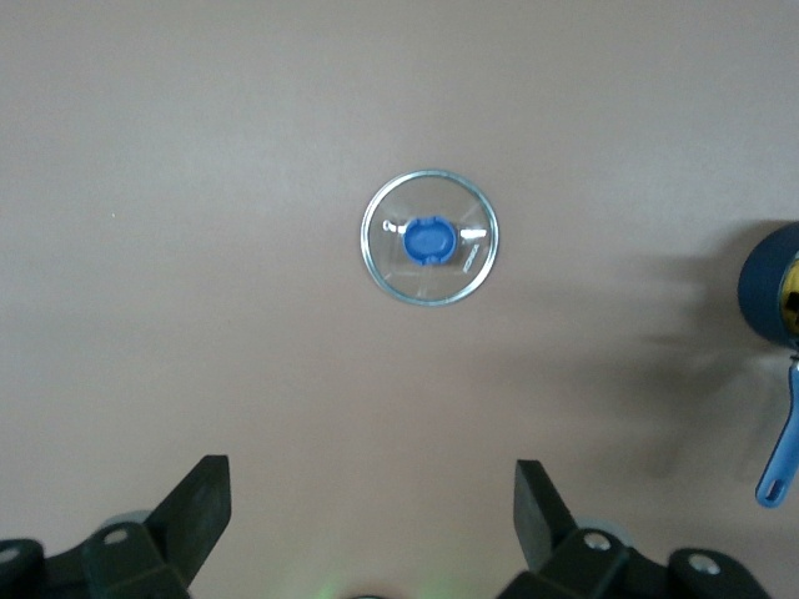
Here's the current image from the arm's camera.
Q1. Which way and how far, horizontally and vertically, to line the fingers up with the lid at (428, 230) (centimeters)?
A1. Jog 4 centimetres to the right and 11 centimetres up.

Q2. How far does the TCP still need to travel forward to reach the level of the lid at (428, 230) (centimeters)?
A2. The lid at (428, 230): 41 centimetres.

